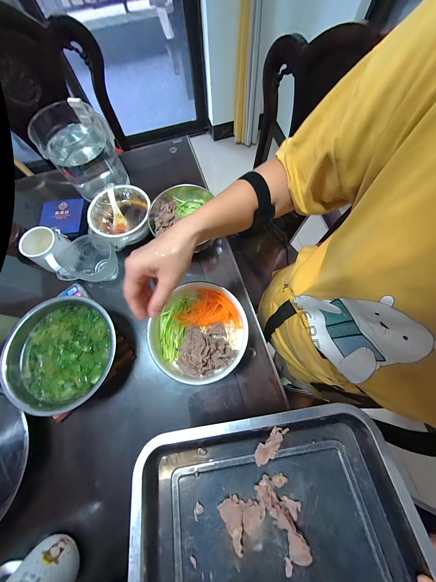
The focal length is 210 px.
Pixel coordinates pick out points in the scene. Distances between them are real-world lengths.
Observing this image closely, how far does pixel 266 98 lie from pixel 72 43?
2.122 feet

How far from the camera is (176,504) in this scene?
249 millimetres

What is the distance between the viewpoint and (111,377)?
18.15 inches

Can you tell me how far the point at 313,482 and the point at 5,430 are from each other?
625mm

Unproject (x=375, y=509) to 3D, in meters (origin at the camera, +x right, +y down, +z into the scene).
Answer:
(0.175, 0.243, 0.232)

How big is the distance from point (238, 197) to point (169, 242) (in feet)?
0.366

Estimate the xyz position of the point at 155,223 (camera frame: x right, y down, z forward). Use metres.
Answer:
(-0.156, -0.167, 0.521)

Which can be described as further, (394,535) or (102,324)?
(102,324)

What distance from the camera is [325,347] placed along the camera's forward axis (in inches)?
13.41

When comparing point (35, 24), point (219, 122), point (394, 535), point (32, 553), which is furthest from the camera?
point (219, 122)

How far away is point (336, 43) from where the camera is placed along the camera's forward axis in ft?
1.442

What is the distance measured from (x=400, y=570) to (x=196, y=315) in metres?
0.383

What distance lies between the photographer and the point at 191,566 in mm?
225

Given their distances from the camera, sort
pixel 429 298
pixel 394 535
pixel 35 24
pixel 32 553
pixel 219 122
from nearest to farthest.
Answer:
pixel 429 298
pixel 394 535
pixel 32 553
pixel 35 24
pixel 219 122

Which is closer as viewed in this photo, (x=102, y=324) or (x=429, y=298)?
(x=429, y=298)

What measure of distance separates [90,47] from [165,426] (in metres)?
1.193

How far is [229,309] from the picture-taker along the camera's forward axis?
41.8cm

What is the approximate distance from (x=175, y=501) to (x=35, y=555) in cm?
30.3

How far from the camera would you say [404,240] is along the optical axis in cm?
17.9

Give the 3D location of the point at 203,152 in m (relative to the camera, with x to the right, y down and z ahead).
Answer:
(-0.124, -1.179, 1.781)

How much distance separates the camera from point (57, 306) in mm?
456

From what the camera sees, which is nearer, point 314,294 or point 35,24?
point 314,294

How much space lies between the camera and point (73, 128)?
1.671 feet
